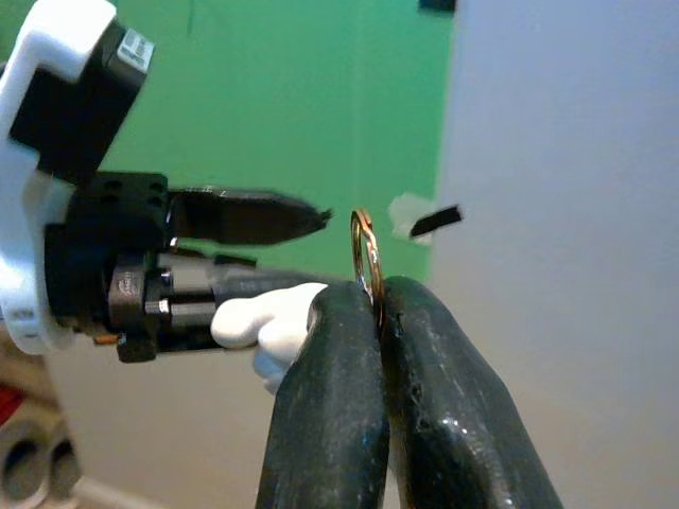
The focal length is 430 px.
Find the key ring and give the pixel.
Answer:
(367, 261)

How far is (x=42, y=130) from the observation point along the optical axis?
113 millimetres

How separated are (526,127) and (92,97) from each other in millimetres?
352

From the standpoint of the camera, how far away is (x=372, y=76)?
39.2cm

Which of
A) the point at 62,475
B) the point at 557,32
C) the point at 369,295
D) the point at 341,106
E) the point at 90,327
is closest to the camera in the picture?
the point at 369,295

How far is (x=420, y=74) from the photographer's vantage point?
1.246ft

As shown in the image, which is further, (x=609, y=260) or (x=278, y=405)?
(x=609, y=260)

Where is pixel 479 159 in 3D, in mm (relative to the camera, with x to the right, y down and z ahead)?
(130, -83, 393)

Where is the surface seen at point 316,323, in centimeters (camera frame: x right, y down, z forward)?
(-0.4, 1.3, 7.6)

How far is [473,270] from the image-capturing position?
434mm

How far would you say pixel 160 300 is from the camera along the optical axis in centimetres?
13.6

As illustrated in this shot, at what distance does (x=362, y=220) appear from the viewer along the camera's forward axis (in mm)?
108

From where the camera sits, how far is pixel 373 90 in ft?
1.301

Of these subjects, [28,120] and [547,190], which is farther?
[547,190]

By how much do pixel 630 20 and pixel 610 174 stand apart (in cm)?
11.7

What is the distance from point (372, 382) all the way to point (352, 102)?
1.244ft

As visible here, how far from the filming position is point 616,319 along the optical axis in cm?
41.0

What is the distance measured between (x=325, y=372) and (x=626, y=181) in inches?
15.66
